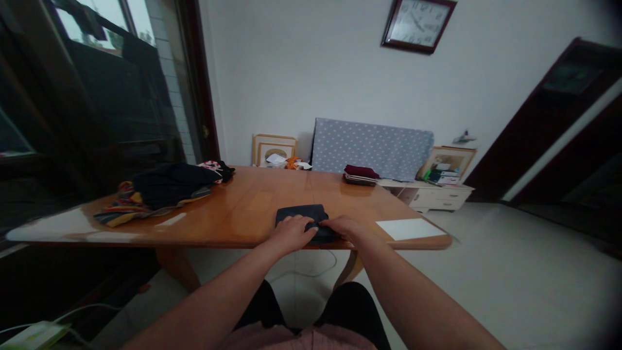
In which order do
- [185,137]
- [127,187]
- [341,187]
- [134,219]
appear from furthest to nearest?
[185,137], [341,187], [127,187], [134,219]

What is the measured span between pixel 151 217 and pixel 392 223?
781 millimetres

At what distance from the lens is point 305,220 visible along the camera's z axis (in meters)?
0.41

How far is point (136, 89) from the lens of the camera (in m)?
1.96

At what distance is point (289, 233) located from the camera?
1.117 ft

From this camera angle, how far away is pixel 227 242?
428 mm

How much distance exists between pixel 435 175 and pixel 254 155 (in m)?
2.31

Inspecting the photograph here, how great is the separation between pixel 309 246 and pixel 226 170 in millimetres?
722

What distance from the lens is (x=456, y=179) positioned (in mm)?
2014

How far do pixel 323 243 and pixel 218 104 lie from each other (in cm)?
183.6

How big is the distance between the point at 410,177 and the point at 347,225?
77.50 inches

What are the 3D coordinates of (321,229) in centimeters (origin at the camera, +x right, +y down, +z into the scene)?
(2.7, 18.8, 43.9)

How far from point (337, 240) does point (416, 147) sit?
1.81 m

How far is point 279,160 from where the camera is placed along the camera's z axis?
5.591 ft

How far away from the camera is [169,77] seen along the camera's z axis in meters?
1.16

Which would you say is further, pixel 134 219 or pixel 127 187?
pixel 127 187

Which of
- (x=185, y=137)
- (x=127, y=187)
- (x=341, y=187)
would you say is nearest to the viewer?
(x=127, y=187)

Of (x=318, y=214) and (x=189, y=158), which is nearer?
(x=318, y=214)

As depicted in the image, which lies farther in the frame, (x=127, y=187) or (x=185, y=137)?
(x=185, y=137)

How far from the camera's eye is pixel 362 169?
96.7cm

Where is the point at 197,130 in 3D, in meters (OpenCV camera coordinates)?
(-1.029, -0.587, 1.390)

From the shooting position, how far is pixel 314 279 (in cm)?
99.4

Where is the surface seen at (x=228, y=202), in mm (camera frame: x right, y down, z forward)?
(-321, 116, 592)
